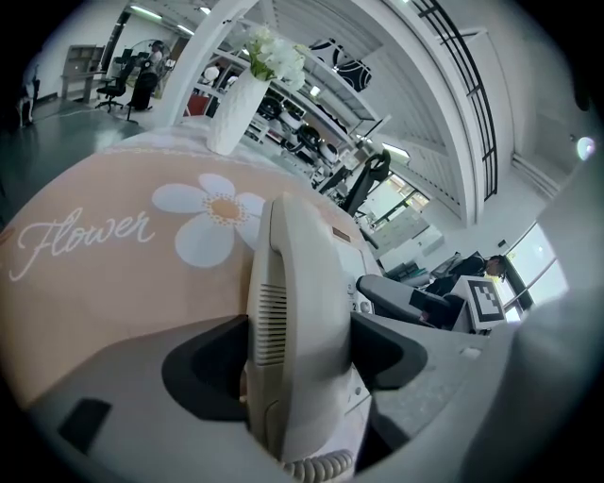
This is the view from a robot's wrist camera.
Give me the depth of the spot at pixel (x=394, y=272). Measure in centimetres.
Around 301.0 centimetres.
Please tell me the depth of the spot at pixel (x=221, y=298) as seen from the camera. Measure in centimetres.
I'd estimate 11.4 centimetres.
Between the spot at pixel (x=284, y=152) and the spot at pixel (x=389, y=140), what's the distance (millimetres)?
Close to 3131 millimetres.
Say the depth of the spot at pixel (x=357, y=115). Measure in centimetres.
Approximately 151.1 centimetres.
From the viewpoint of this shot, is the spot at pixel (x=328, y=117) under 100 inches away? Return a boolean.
True
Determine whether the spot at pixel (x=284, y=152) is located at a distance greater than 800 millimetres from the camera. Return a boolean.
True
